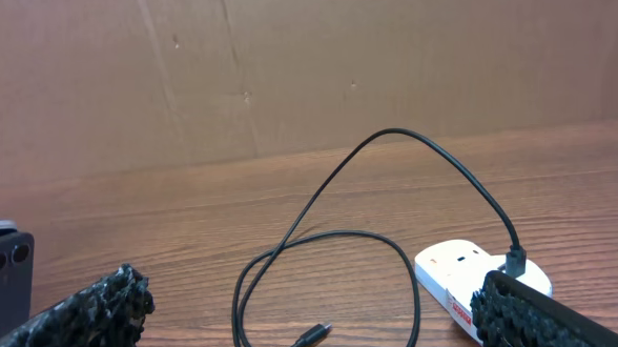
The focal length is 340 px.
Give me the side offset to the dark phone at column 7, row 243, measured from the fingertips. In mm, please. A rough figure will do. -> 213 millimeters left
How far should the end effector advance along its axis to be level with the dark phone at column 7, row 243 in mm? A rough figure will do. -> Around 115 millimeters
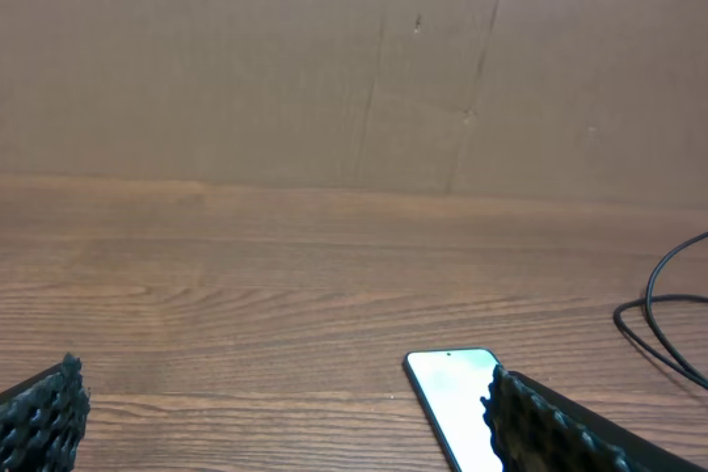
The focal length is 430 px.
Give me the side offset to the phone at column 451, row 373, measured from the fingertips. In mm, please. A rough figure will do. -> 123 millimeters right
How far should the end effector advance along its axis to be level with the phone at column 451, row 373 in mm? A rough figure will do. -> Around 175 millimeters
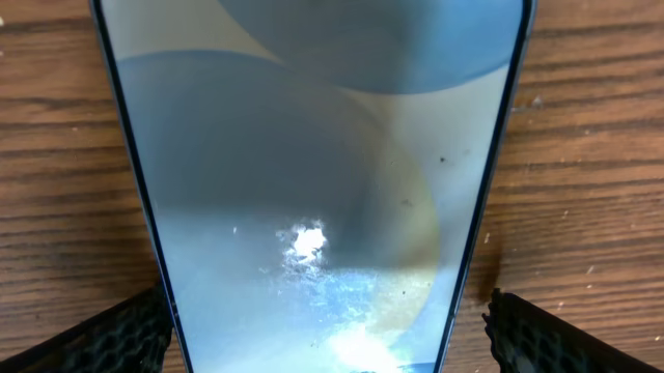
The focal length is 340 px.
Give me the side offset to the phone at column 314, row 109, measured from the fingertips. In mm, please. A rough figure will do. -> 3 millimeters left
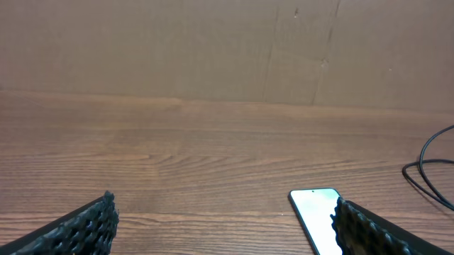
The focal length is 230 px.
Give me the side offset to the phone at column 314, row 201, measured from the fingertips. In mm, please. A rough figure will do. -> 123 millimeters right
